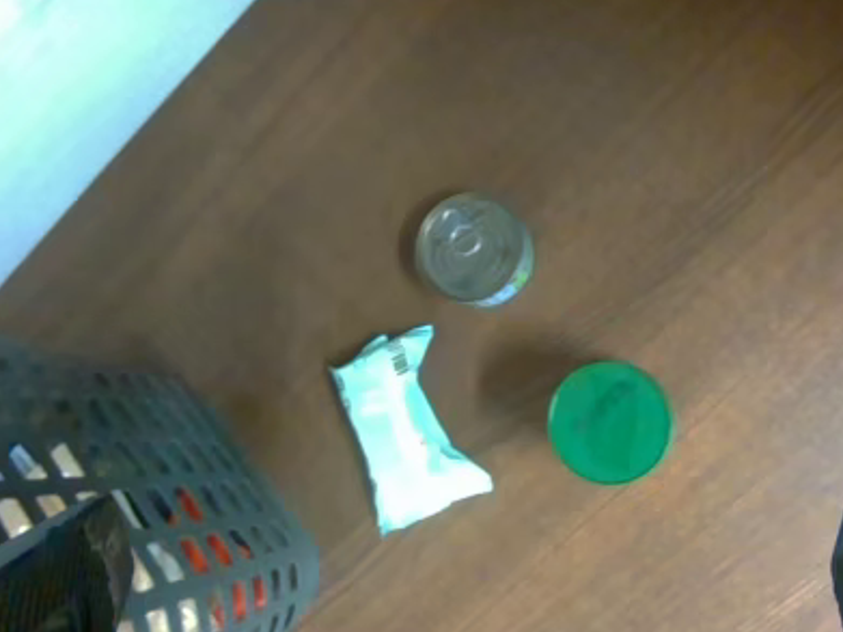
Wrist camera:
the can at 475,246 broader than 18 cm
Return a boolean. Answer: false
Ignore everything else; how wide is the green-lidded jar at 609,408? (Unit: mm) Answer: about 65 mm
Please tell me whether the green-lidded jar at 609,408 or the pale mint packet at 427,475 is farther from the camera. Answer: the pale mint packet
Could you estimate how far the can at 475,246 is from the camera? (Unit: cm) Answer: about 46.8 cm
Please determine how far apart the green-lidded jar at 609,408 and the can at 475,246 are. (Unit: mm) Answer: about 149 mm
